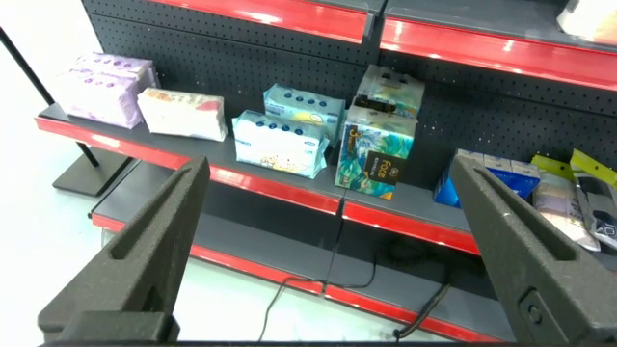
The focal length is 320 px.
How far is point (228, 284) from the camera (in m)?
1.073
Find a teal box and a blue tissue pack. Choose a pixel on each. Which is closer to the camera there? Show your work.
Teal box: at (378, 131), depth ~ 58.8 cm
Blue tissue pack: at (281, 145), depth ~ 70.0 cm
Comparison: 58.8 < 70.0
Closer to the camera: teal box
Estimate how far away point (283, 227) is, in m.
1.075
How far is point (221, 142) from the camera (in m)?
0.799
